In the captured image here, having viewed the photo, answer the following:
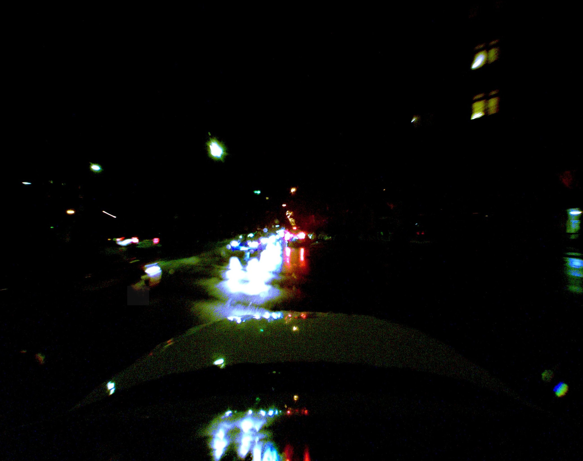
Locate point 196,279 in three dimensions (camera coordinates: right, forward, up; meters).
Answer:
(-3.05, 6.73, -1.52)

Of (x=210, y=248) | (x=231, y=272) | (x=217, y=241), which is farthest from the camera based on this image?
(x=210, y=248)

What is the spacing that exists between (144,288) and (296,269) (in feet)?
15.9

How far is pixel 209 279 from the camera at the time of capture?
676 cm

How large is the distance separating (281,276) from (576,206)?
78.6 ft

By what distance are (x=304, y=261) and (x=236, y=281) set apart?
4608 millimetres

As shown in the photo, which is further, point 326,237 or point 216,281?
point 326,237

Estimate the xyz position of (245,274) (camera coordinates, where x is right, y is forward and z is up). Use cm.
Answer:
(-165, 723, -149)

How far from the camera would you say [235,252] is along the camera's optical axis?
44.6 ft

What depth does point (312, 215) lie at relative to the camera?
1056 inches

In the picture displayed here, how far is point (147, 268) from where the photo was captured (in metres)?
4.90

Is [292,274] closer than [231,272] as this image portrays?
Yes

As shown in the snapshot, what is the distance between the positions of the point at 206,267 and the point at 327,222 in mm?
51395

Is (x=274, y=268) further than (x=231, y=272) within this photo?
Yes

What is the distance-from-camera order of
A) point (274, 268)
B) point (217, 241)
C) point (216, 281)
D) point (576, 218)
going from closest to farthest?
point (216, 281) < point (274, 268) < point (576, 218) < point (217, 241)

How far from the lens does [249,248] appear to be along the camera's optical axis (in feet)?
45.4

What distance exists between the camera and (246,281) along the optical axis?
649 centimetres

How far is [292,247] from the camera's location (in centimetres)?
2350

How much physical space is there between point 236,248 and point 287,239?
33.9 ft

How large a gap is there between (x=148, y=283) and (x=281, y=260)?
630 centimetres

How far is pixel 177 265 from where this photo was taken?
9259 mm

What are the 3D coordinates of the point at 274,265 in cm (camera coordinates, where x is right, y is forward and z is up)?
(-91, 933, -151)

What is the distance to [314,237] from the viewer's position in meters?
31.2
